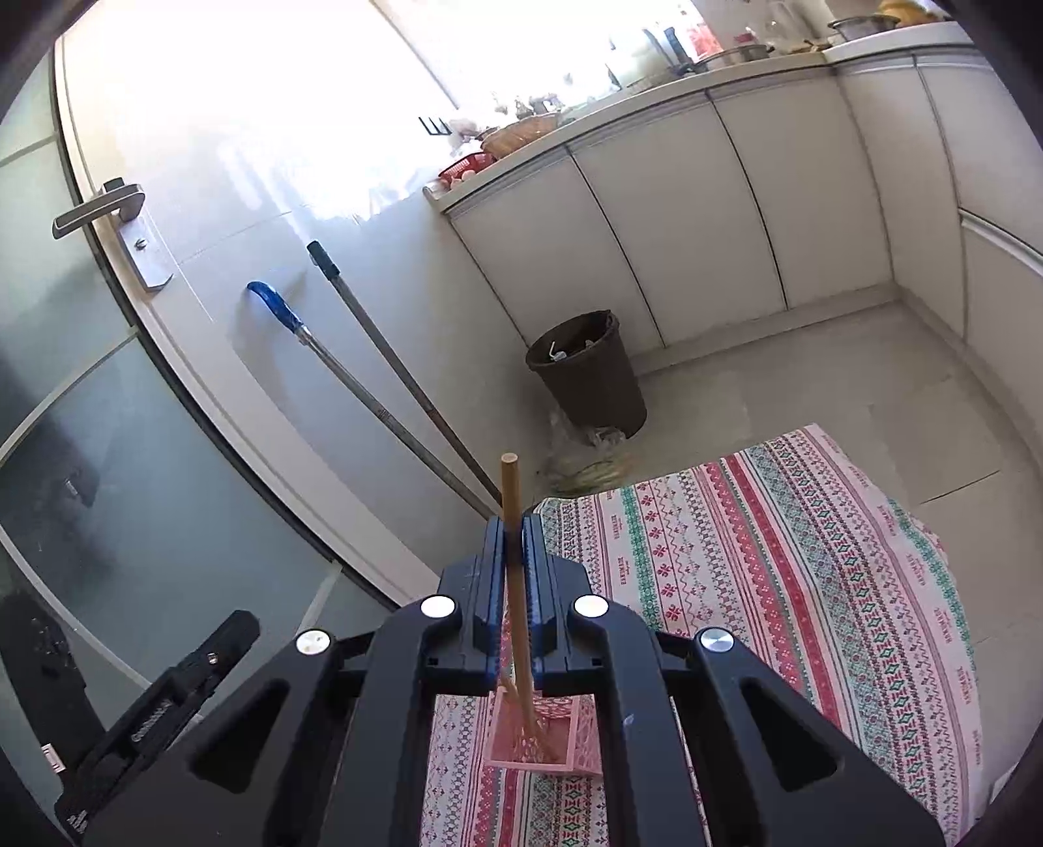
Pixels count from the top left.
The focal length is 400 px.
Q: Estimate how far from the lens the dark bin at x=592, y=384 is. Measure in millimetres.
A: approx. 963 millimetres
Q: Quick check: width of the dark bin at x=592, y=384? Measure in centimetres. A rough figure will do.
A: approx. 22 centimetres
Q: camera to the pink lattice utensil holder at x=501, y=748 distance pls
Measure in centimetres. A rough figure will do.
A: approx. 26 centimetres
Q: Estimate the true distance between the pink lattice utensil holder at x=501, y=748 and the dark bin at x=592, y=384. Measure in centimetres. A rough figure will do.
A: approx. 82 centimetres
